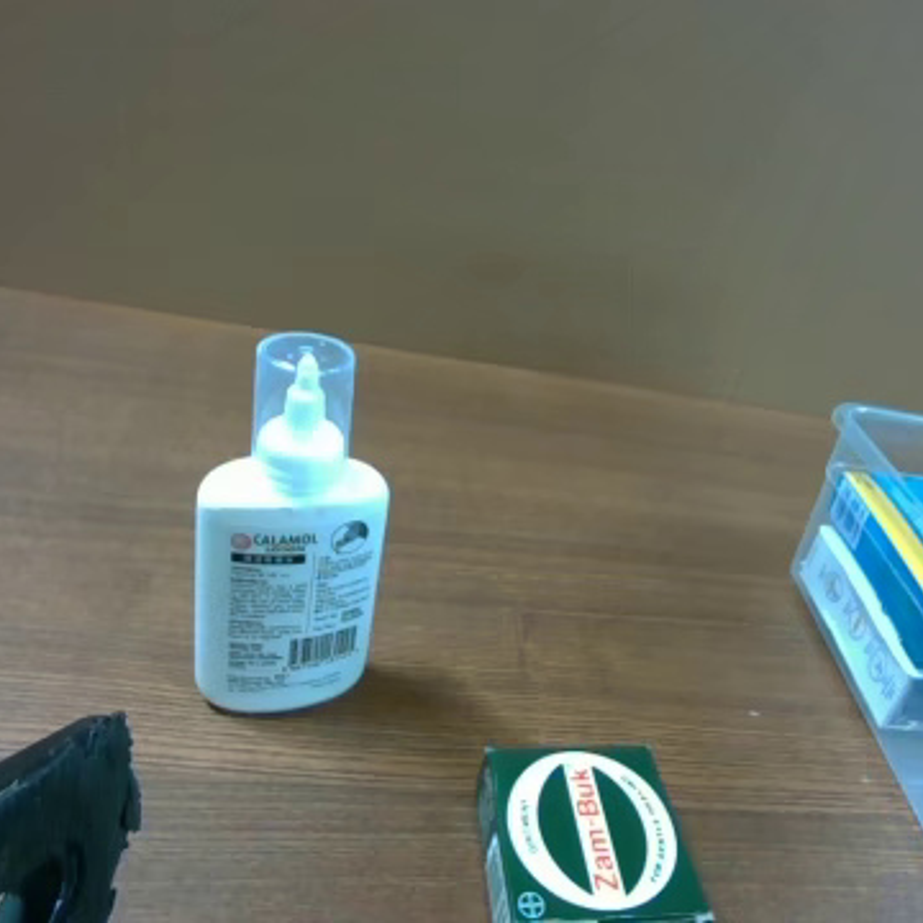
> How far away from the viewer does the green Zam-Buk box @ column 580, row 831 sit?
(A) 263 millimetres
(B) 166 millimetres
(A) 263 millimetres
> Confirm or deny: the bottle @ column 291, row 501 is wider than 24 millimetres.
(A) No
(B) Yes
(B) Yes
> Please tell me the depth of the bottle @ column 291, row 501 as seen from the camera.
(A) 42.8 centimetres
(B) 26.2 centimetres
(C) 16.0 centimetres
(B) 26.2 centimetres
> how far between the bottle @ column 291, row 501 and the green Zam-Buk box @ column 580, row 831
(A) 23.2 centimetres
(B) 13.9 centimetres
(B) 13.9 centimetres
